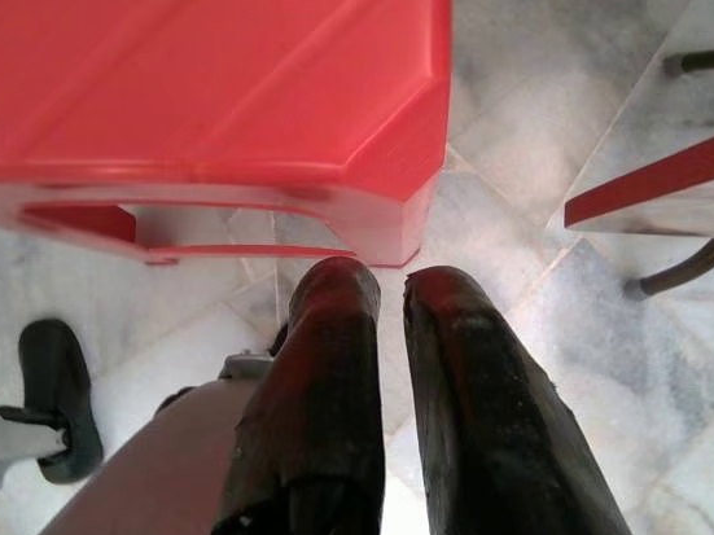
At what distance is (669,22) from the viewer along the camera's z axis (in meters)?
0.614

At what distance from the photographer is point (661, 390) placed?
63.2 centimetres

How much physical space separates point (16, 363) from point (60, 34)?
0.589 m

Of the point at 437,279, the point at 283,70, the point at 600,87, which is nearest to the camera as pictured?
the point at 437,279

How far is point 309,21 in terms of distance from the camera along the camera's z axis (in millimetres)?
176

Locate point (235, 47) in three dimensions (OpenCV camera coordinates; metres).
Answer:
(-0.042, -0.076, 0.176)

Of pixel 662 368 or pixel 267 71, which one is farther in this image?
pixel 662 368

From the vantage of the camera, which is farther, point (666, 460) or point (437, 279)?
point (666, 460)

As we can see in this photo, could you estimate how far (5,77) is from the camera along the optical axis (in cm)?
17.8

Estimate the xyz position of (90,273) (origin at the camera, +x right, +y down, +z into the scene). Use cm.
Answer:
(-32.4, 0.8, 62.9)

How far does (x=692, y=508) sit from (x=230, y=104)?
73.1 centimetres

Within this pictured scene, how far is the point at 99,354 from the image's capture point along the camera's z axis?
2.078 ft

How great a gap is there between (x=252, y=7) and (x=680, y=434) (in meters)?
0.691

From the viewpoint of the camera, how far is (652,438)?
63.4 centimetres

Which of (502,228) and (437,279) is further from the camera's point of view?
(502,228)

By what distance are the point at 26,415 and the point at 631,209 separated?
0.566 metres

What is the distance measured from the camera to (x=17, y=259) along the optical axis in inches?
24.79

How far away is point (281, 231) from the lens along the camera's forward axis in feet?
2.065

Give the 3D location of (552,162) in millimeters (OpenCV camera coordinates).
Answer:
(235, -126, 623)

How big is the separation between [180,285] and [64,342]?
150 millimetres

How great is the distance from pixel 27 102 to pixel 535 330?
1.888ft

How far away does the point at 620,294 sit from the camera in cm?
62.9

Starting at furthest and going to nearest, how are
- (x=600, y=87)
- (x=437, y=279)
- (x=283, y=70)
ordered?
(x=600, y=87), (x=283, y=70), (x=437, y=279)
